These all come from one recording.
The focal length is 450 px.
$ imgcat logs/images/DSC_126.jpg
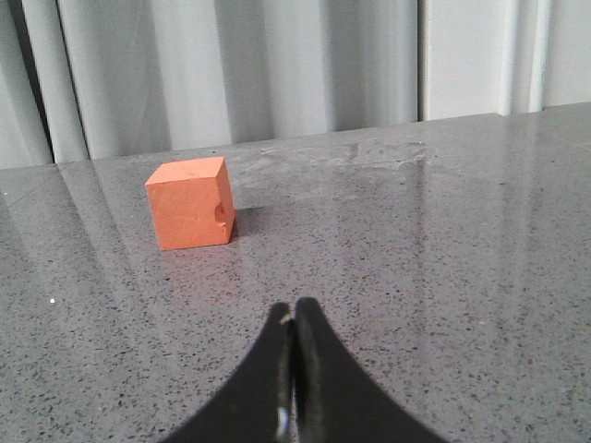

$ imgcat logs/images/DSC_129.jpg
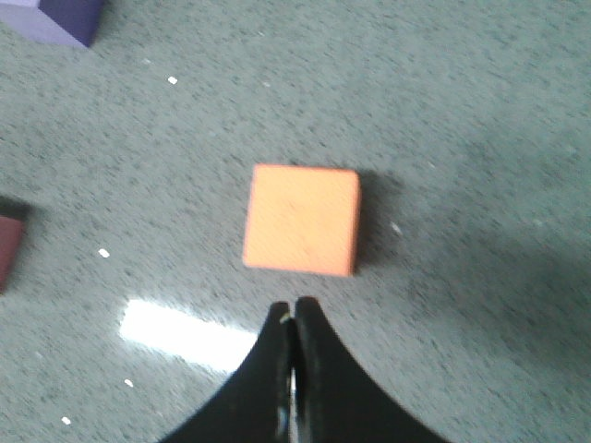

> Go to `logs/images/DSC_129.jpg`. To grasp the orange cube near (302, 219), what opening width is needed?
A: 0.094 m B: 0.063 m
B
